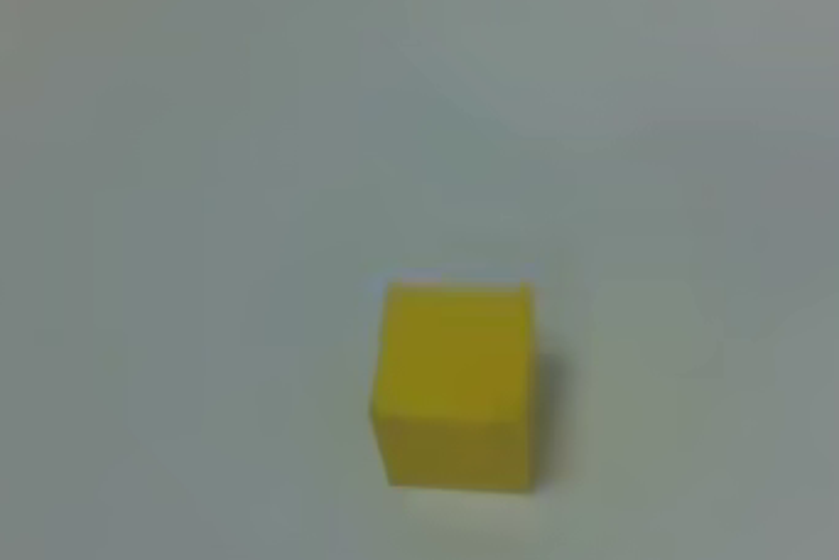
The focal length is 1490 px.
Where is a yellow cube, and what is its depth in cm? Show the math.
Location: (452, 406)
Edge pixels: (451, 487), (456, 288)
Apparent size = √((456 − 451)² + (487 − 288)²) = 199 px
Physical size ≈ 5.3 cm
Distance from the camera = focal length × physical size ÷ apparent size = 1490 × 5.3 ÷ 199 = 39.7 cm
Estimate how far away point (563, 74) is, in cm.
48.3
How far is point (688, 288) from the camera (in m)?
0.43
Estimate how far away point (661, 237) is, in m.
0.44
